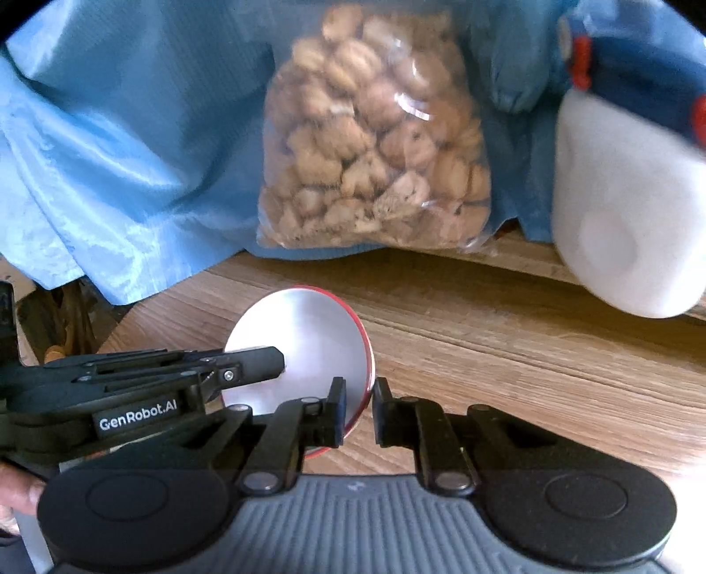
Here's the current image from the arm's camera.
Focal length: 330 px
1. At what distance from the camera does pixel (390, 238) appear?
7.2 inches.
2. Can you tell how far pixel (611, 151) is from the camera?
3.6 inches.
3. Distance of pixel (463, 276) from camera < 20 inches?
Yes.
